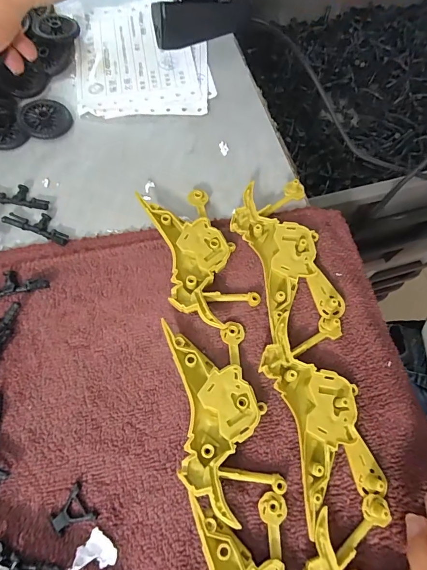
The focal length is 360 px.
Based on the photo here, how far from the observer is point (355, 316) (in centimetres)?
22.2

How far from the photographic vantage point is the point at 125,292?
0.230 meters

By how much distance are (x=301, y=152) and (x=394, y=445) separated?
0.337 metres

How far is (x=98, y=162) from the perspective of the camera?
0.271 m

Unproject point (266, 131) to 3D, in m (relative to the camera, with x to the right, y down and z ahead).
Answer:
(0.042, -0.124, 0.286)

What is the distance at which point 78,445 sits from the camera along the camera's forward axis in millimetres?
197

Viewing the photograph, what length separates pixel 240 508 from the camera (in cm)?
18.6

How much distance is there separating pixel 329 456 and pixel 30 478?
0.518 ft

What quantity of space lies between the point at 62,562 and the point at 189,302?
0.141m

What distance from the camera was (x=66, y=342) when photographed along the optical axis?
0.219 m

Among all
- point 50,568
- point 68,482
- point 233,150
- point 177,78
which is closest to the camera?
point 50,568

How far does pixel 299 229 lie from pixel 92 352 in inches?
5.96

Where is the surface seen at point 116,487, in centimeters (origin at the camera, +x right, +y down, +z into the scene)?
(-5.1, 10.6, 18.9)

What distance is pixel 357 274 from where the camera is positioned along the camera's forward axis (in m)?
0.239

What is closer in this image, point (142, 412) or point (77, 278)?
point (142, 412)

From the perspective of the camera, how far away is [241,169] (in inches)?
10.59

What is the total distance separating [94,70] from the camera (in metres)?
0.306

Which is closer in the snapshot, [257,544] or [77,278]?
[257,544]

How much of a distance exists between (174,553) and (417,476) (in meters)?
0.132

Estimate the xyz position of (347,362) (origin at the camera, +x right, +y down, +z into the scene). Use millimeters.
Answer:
(79, 45, 212)

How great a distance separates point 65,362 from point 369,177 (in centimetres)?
37.5

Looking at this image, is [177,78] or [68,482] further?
[177,78]

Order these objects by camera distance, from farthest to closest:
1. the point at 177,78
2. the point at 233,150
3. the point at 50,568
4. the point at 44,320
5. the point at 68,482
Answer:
the point at 177,78 → the point at 233,150 → the point at 44,320 → the point at 68,482 → the point at 50,568
